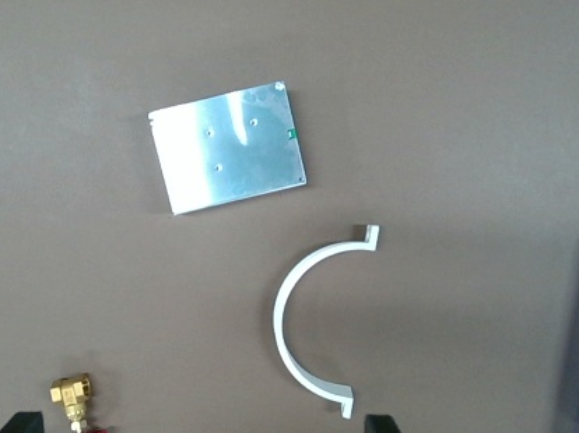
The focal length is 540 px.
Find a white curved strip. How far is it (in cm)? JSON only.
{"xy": [327, 390], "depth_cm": 55.1}
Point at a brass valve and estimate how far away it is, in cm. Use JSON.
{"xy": [70, 393], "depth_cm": 55.0}
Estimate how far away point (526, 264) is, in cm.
56.1
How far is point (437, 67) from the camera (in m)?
0.54
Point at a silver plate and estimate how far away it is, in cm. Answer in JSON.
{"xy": [228, 145], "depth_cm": 50.8}
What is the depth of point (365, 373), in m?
0.57
